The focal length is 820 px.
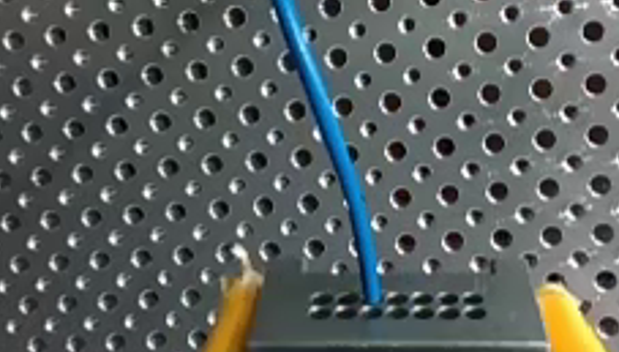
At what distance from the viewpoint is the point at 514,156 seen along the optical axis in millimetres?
321

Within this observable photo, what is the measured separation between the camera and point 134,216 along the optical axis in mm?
375

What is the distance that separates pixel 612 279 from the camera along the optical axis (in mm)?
327

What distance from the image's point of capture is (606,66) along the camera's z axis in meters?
0.304

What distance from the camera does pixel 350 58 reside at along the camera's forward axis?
1.080 ft

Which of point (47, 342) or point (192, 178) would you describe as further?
point (47, 342)

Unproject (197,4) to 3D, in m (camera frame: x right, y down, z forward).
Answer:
(-0.045, -0.070, 0.341)

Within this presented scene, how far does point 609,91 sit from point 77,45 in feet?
0.719

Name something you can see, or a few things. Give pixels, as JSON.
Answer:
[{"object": "blue cable", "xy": [309, 80]}, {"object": "connector", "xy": [399, 320]}]

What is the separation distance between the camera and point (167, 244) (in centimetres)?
36.9

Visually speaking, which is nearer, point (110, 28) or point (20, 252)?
point (110, 28)

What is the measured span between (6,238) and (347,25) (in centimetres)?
18.7

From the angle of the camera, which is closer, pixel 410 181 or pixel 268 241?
pixel 410 181

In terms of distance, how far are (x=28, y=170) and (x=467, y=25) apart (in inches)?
8.00

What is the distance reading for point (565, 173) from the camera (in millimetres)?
317

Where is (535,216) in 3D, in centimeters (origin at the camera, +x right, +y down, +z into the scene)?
(9.1, 1.6, 32.4)

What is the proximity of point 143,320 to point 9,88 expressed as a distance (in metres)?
0.117

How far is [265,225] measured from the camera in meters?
0.355
